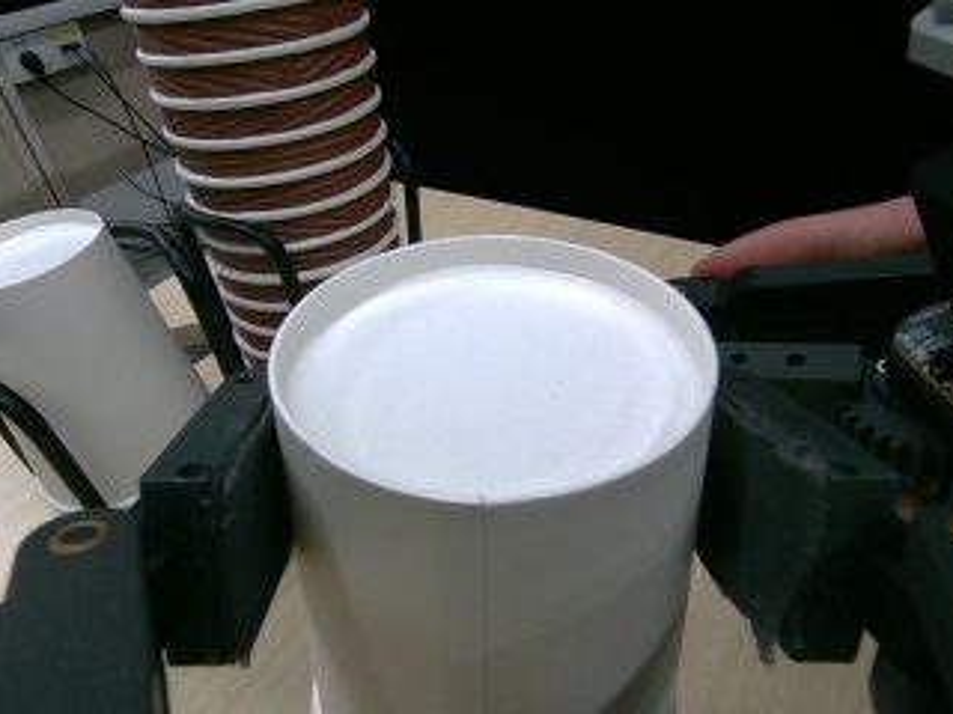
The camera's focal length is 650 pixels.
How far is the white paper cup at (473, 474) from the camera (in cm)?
7.6
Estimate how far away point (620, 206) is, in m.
0.713
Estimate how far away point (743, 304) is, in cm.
14.0
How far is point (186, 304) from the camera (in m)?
0.449
